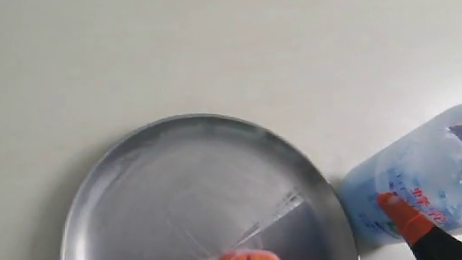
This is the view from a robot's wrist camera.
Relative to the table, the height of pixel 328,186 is 15 millimeters.
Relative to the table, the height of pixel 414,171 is 142 millimeters.
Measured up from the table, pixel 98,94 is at 0 millimeters.
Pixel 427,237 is 126 millimeters above the table.
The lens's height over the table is 359 millimeters.
